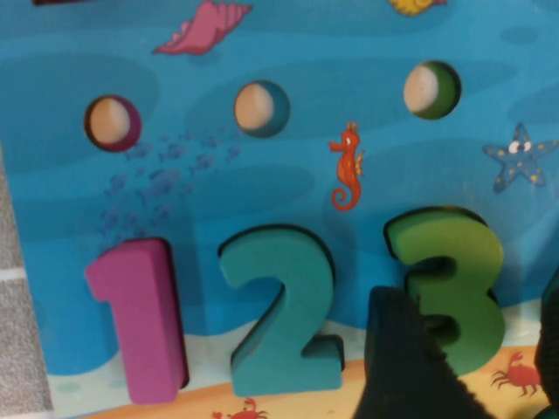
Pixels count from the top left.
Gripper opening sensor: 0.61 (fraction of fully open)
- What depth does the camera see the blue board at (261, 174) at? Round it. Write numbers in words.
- twelve centimetres
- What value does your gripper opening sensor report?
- 0.61 of fully open
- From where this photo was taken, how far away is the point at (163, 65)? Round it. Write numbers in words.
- twelve centimetres
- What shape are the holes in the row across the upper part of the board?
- The holes are round.
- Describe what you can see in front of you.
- I see a colourful sea-themed puzzle board with chunky number pieces and a row of round holes above them. The board is decorated with sea creatures such as a seahorse, a starfish and crabs. Dark gripper fingers reach in from the lower right, and a grey surface shows at the left edge.
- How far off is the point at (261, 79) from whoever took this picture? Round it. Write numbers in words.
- twelve centimetres
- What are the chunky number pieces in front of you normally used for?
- Learning numbers through puzzle play
